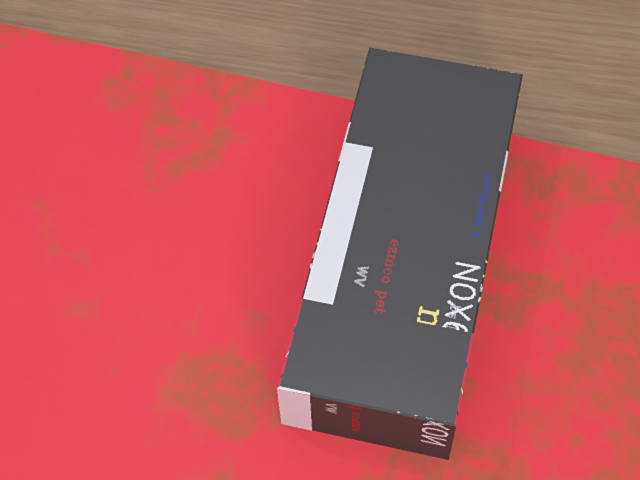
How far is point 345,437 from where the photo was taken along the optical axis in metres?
0.480

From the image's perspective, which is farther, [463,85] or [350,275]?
[463,85]

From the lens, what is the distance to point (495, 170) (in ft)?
1.631

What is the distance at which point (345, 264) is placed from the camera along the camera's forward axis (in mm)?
477

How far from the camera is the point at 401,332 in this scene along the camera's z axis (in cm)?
46.2

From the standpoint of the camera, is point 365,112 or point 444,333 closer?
point 444,333

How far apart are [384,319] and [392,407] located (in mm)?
36

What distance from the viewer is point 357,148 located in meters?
0.503

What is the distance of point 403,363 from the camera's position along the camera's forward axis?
455 mm

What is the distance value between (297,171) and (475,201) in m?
0.092

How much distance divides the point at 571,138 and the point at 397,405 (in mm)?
174

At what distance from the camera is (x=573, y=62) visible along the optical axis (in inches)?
22.61

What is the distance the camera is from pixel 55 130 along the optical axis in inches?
21.92

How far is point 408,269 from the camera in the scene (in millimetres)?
475

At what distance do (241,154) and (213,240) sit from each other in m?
0.046

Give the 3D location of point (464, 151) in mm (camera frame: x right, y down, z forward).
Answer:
(60, -37, 502)

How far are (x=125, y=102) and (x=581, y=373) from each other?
9.46 inches

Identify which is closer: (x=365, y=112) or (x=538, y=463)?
(x=538, y=463)

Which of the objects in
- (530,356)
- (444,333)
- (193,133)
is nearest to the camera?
(444,333)

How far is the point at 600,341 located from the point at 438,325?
80 mm

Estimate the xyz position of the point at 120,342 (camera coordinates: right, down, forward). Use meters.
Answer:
(-0.083, 0.043, 0.503)

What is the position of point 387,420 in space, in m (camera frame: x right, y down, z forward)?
(0.025, 0.068, 0.454)

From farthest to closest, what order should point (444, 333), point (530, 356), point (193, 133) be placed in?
point (193, 133) → point (530, 356) → point (444, 333)
